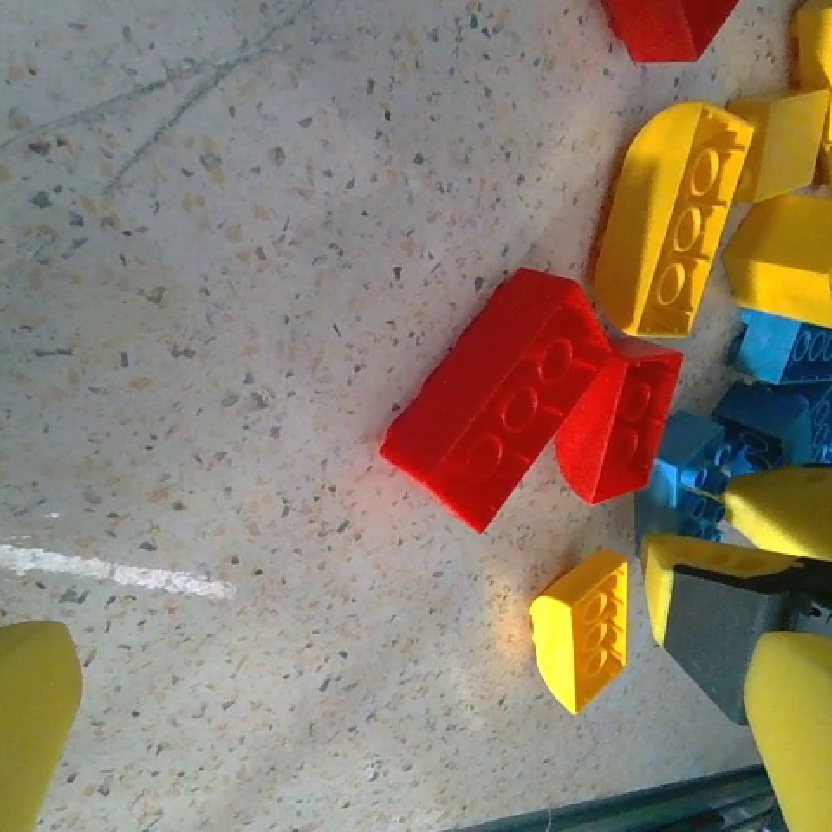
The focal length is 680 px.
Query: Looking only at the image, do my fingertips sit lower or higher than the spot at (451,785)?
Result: Higher.
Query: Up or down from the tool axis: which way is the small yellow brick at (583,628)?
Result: Down.
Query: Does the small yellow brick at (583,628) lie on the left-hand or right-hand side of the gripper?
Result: Right.
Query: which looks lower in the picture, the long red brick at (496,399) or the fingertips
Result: The fingertips.
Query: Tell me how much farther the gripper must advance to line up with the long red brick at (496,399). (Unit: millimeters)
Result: 85 mm.
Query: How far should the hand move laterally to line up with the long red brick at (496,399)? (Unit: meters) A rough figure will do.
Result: Right by 0.02 m.
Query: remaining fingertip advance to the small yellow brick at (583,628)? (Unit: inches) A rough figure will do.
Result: 5 in.
